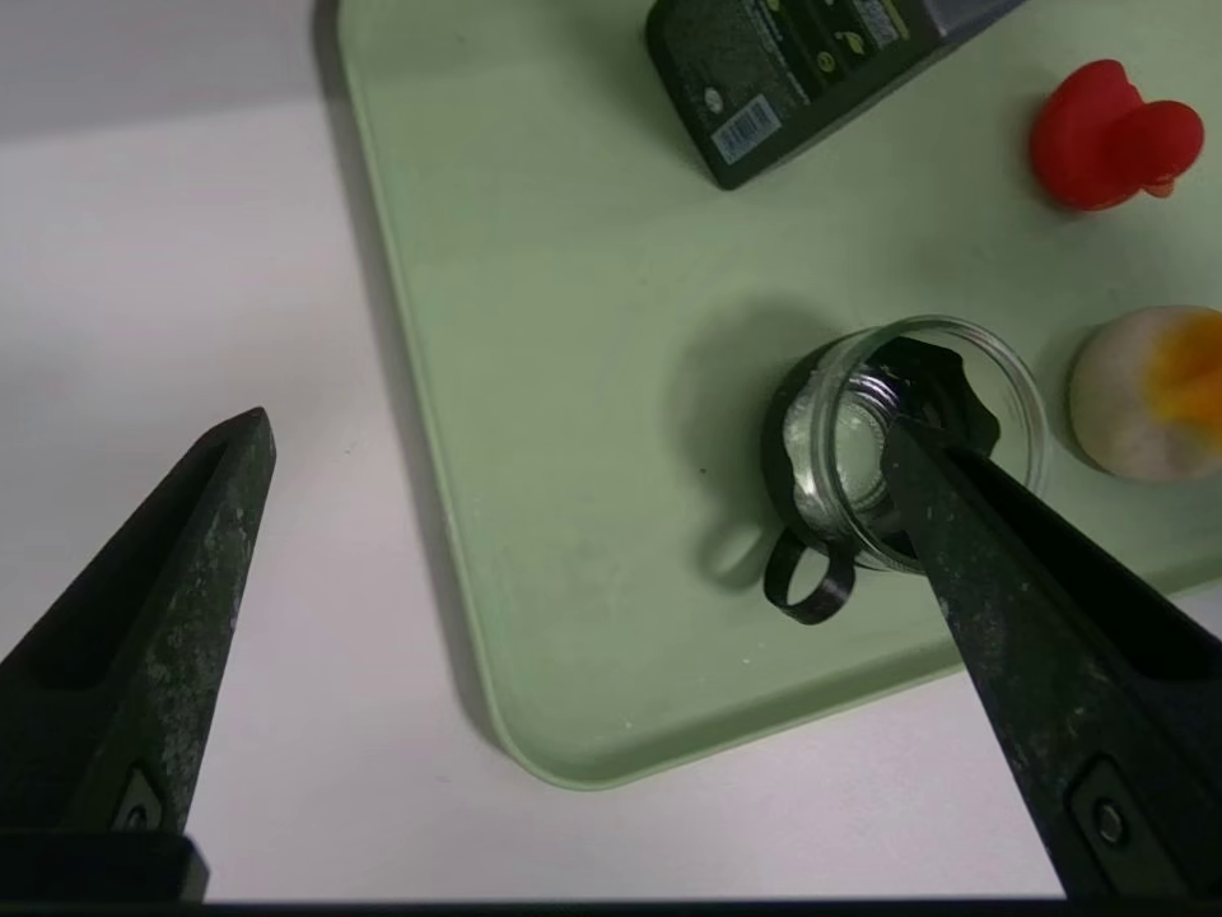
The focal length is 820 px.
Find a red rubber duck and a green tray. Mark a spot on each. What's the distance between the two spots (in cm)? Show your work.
Red rubber duck: pixel (1115, 144), depth ≈ 28.2 cm
Green tray: pixel (618, 291), depth ≈ 26.9 cm
Gap across the image ≈ 18.3 cm
Depth gap = 28.2 - 26.9 = 1.3 cm
Distance = √(gap across the image² + depth gap²) = √(18.3² + 1.3²) = 18.3 cm
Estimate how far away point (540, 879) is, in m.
0.257
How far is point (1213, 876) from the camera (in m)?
0.066
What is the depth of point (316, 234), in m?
0.250
